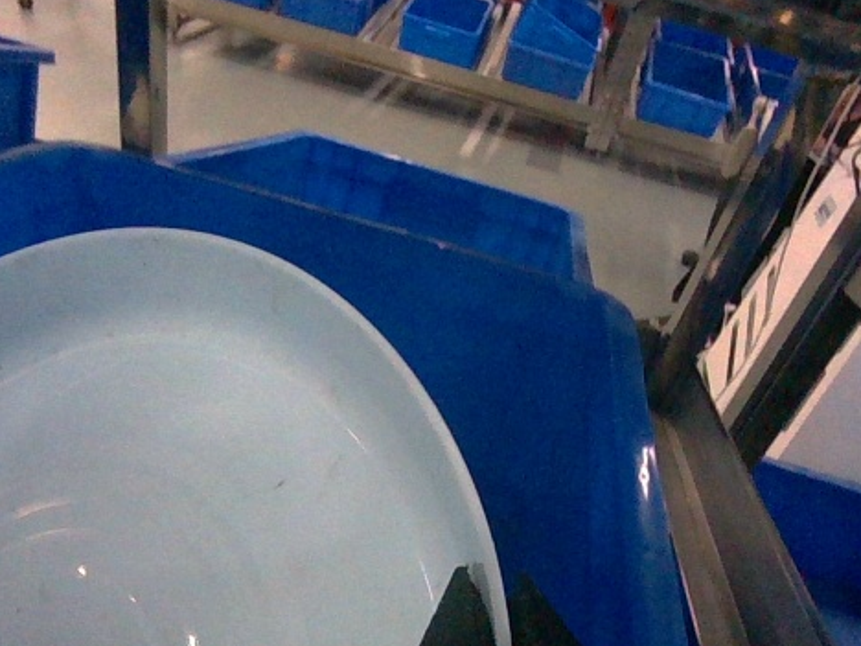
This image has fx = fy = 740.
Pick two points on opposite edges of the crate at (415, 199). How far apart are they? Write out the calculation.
True span: about 33.8 cm
Opposite edges: (231, 145), (586, 249)
Apparent span = sqrt((586 - 231)^2 + (249 - 145)^2) = 370 px
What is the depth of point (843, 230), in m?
0.71
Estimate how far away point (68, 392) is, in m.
0.14
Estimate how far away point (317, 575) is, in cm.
11.4
